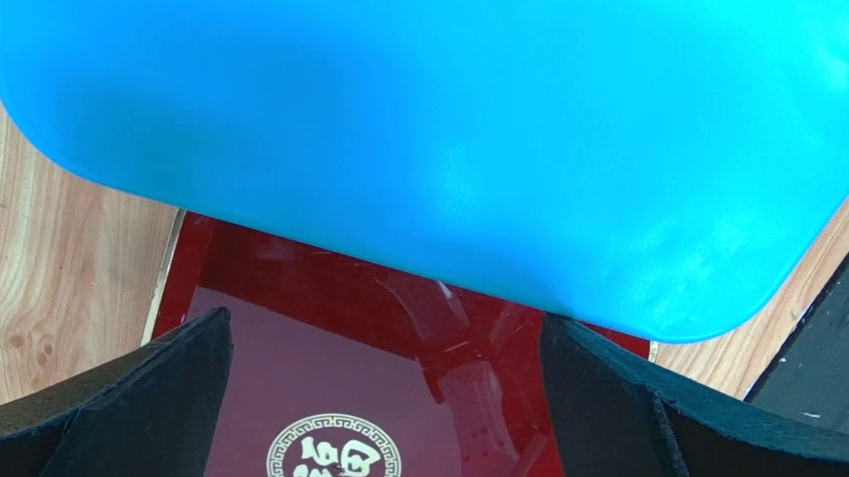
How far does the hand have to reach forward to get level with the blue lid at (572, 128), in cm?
1.1cm
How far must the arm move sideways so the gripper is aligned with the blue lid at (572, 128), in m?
right: 0.038m
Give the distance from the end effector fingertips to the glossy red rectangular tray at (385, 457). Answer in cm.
9.9cm
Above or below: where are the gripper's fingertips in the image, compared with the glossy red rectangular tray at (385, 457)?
above
